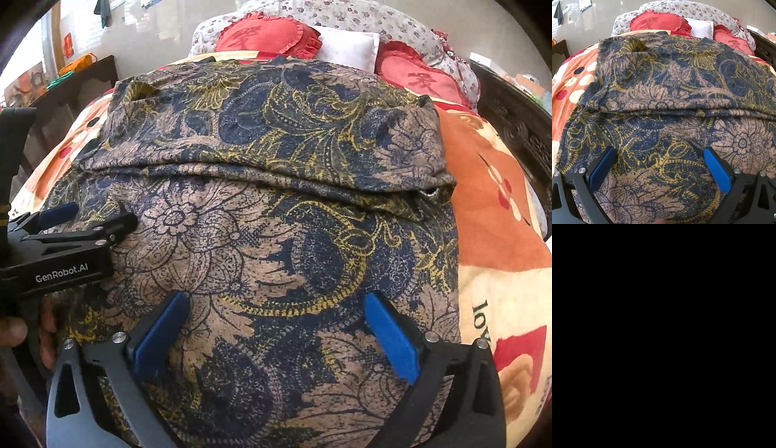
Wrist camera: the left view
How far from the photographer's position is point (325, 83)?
167 millimetres

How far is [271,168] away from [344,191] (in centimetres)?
4.9

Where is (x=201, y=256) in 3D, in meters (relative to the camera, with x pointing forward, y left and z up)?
(0.112, 0.041, -0.014)

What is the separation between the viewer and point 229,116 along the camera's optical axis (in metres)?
0.174

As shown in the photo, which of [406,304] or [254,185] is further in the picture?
[254,185]

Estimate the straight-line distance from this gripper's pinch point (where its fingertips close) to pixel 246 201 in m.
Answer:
0.059

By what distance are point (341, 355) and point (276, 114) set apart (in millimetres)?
181

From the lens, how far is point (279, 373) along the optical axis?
0.078 metres

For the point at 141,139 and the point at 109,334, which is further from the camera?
the point at 141,139

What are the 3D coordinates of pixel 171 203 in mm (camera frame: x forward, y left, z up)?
(139, 75, 20)

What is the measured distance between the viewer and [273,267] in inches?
4.22

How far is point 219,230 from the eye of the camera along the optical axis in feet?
0.400

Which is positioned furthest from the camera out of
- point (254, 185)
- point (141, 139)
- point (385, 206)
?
point (141, 139)

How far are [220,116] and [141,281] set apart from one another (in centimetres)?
15.9

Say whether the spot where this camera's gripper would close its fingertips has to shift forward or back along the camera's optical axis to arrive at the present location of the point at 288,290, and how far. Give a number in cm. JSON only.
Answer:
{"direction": "back", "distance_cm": 2.9}

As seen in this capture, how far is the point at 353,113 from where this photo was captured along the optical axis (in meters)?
0.150

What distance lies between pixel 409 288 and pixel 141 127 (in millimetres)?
304

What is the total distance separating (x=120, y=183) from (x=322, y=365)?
0.213m

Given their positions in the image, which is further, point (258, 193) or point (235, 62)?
point (235, 62)

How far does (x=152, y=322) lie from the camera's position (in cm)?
7.0

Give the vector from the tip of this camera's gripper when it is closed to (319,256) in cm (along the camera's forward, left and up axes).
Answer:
(-2.1, -2.1, 2.3)

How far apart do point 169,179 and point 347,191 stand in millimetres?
135

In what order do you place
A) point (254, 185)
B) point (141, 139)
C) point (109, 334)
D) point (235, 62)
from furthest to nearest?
point (235, 62) → point (141, 139) → point (254, 185) → point (109, 334)

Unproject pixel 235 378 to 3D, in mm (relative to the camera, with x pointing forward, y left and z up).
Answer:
(76, 18, -65)

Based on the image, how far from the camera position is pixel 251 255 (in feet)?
0.366

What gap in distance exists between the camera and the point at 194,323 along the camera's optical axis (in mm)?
90

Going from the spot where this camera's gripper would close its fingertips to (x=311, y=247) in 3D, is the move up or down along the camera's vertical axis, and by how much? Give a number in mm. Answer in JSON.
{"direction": "up", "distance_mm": 28}
